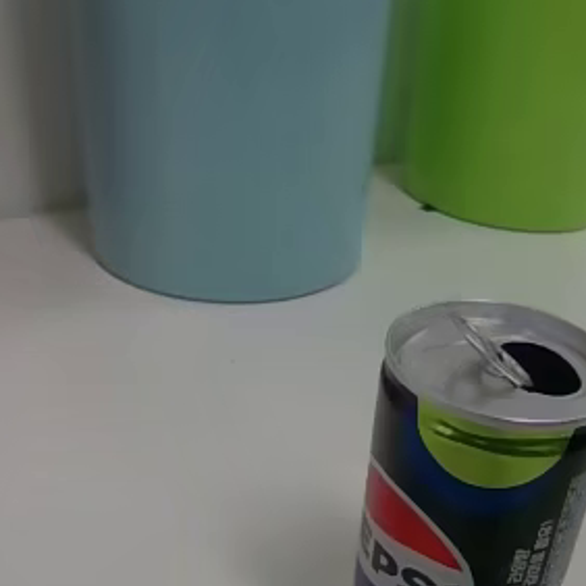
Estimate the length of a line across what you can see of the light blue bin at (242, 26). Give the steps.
Real size ≈ 14.0 cm
Edge pixels: (74, 4), (383, 45)
Size in pixels = sqrt((383 - 74)^2 + (45 - 4)^2) = 312 px
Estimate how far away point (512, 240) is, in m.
0.530
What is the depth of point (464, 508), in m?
0.169
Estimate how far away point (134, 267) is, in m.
0.409
